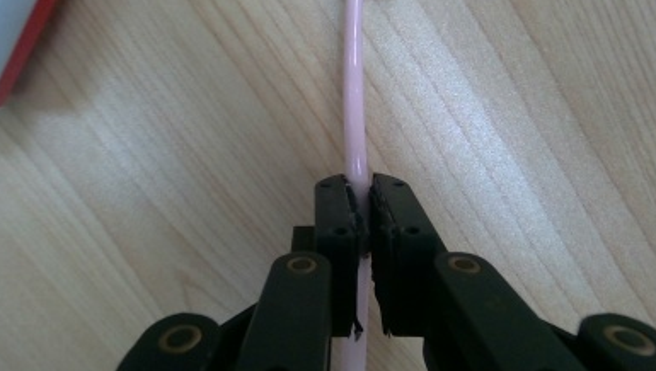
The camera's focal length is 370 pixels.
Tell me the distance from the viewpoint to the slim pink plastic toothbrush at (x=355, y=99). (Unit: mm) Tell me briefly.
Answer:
That's 110 mm.
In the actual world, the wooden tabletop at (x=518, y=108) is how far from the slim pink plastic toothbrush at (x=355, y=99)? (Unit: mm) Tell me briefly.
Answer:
Straight line: 49 mm.
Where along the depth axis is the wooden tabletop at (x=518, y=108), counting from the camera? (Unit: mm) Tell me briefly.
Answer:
Around 111 mm.
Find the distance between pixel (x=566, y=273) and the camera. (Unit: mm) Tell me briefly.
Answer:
That's 121 mm.
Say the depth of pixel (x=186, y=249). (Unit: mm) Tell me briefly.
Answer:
I'd estimate 123 mm.
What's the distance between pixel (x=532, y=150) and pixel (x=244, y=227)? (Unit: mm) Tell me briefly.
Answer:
That's roughly 93 mm.
